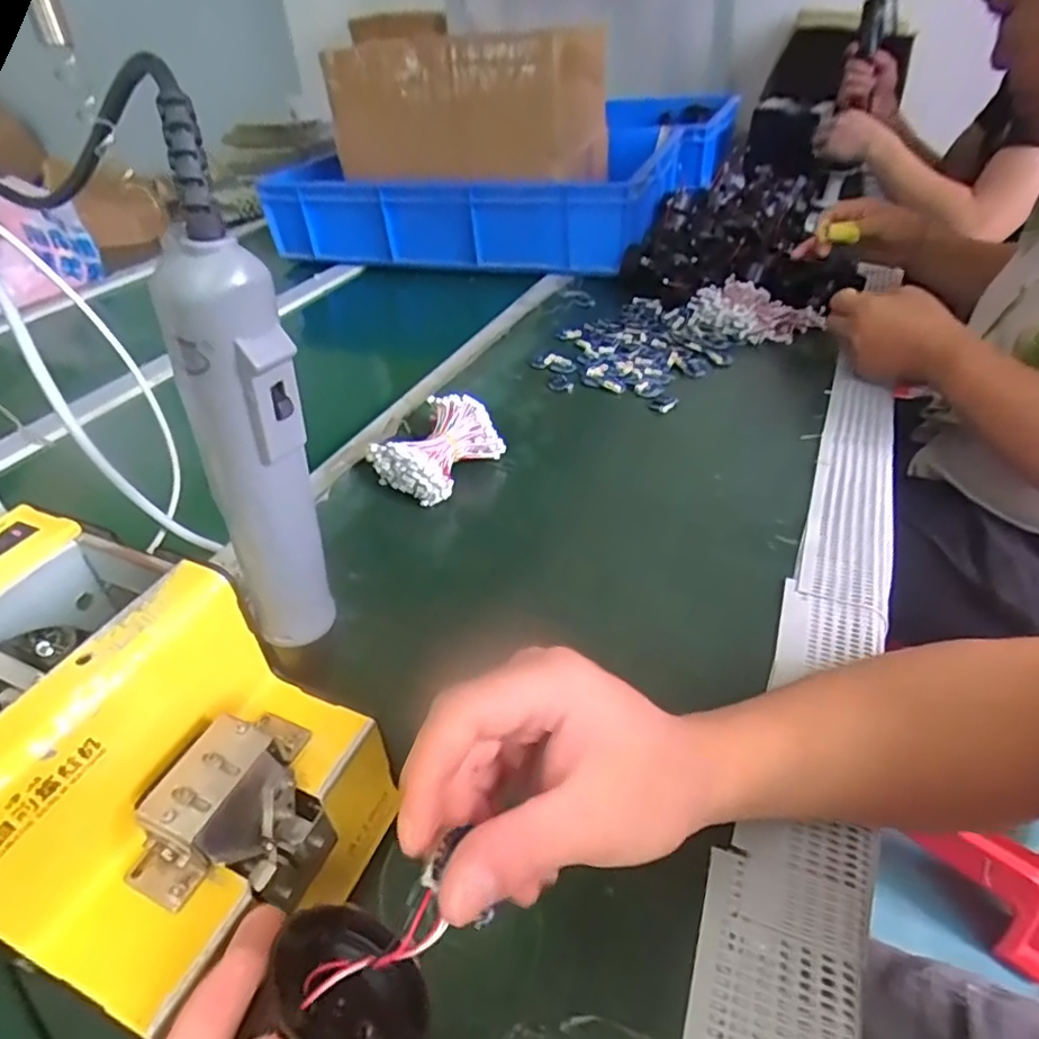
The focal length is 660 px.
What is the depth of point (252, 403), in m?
0.214
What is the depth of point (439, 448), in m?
0.522
